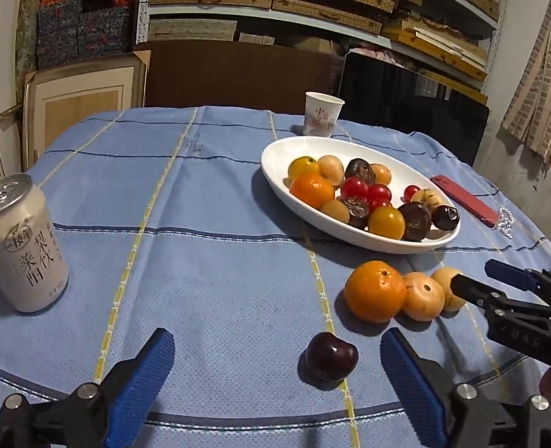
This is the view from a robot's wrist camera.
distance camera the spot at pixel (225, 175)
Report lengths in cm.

The camera is 35.3cm from the spot at pixel (225, 175).

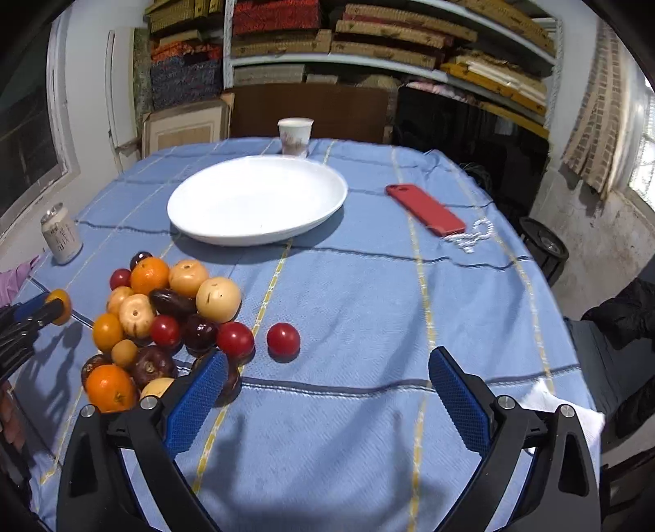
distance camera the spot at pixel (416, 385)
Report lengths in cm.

The camera is 16.9cm from the spot at pixel (416, 385).

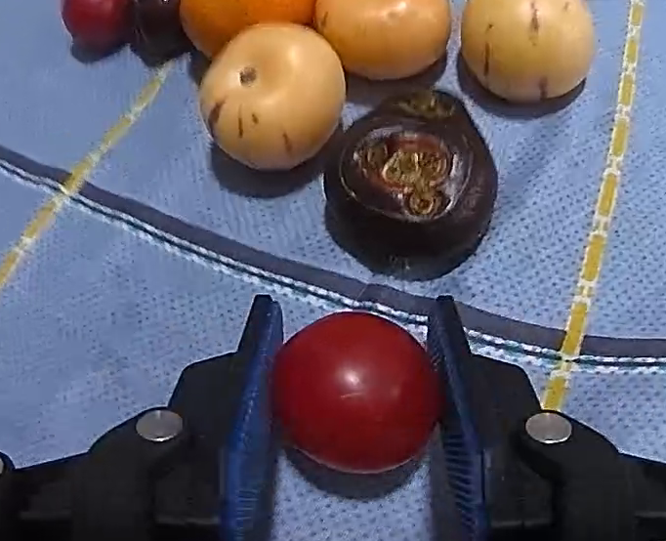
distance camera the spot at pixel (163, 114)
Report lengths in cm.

The camera is 19.4cm from the spot at pixel (163, 114).

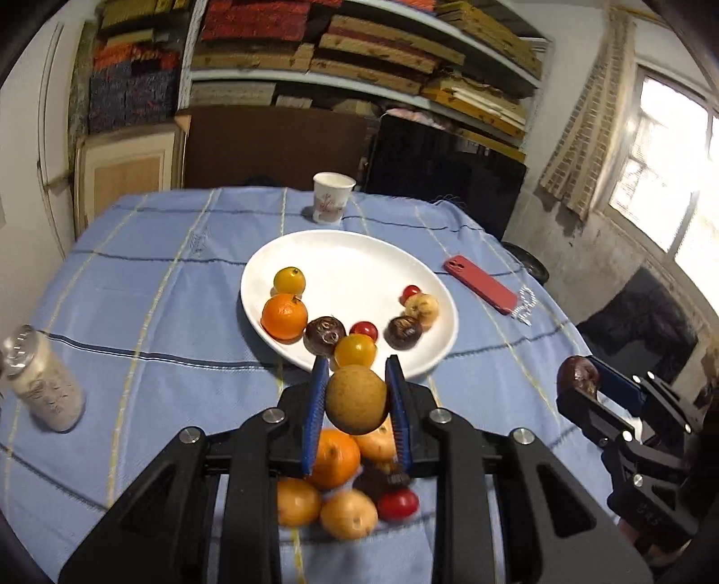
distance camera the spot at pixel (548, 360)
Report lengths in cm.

The camera is 34.5cm from the spot at pixel (548, 360).

